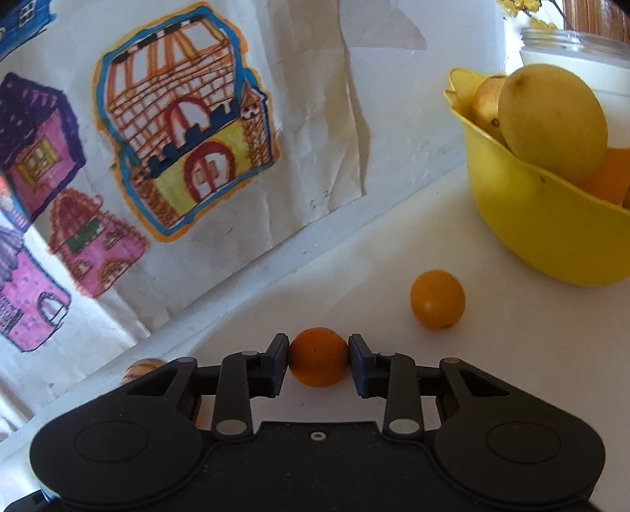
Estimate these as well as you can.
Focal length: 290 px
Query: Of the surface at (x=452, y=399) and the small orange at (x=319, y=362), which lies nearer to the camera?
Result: surface at (x=452, y=399)
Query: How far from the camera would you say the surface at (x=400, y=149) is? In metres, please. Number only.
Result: 0.206
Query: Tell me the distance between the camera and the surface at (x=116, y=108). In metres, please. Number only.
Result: 0.089
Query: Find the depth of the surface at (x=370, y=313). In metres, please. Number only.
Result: 0.183
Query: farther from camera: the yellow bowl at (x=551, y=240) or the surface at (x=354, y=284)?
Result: surface at (x=354, y=284)
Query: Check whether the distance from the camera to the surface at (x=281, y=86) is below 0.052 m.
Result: no
